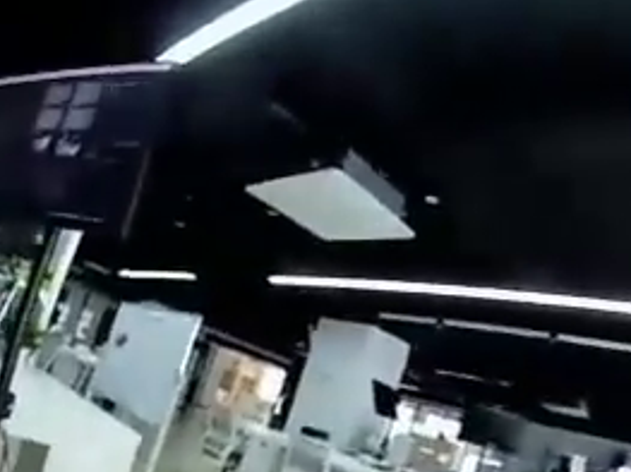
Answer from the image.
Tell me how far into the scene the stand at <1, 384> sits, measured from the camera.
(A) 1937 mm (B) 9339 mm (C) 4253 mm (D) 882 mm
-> D
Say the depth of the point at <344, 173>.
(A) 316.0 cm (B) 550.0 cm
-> A
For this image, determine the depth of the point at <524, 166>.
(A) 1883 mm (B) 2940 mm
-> B
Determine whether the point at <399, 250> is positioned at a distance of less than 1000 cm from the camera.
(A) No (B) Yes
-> B
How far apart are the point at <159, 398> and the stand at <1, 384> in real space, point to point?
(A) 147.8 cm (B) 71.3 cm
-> A
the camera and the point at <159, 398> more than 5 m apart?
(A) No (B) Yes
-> A
